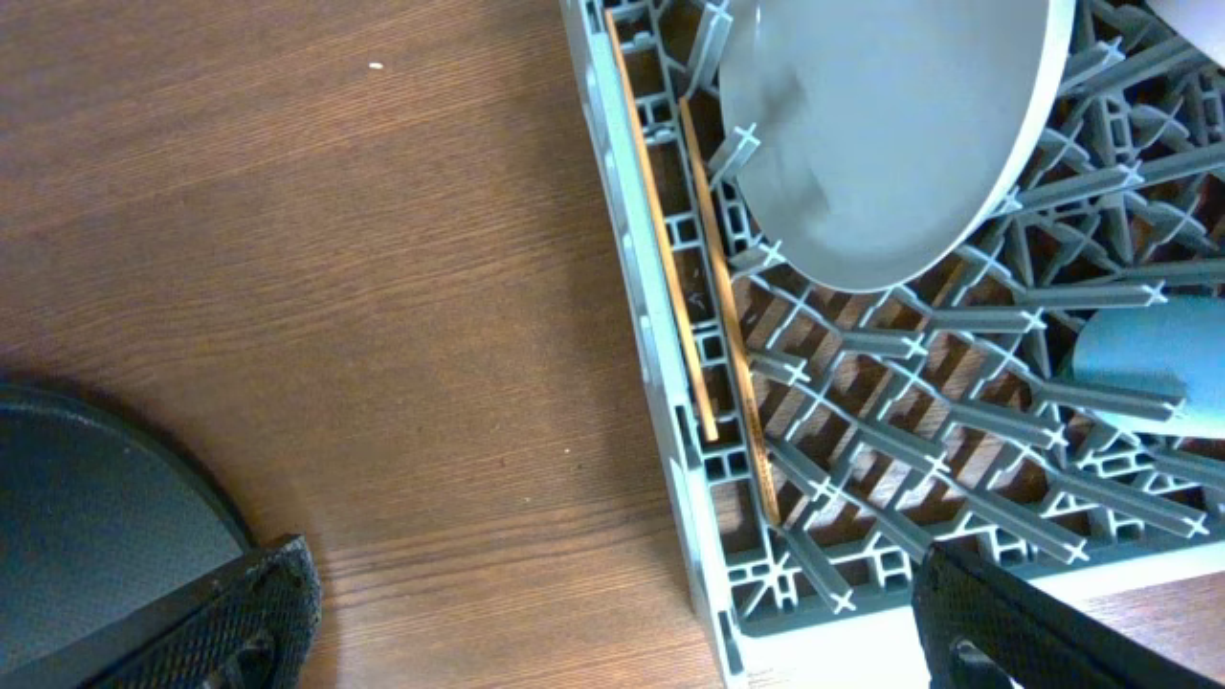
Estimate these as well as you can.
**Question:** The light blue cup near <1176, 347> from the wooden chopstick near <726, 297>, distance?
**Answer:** 0.207 meters

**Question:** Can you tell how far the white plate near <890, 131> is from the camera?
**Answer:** 0.243 meters

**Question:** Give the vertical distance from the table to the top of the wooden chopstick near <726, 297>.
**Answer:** 0.025 meters

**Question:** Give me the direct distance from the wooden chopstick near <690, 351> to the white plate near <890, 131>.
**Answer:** 0.147 meters

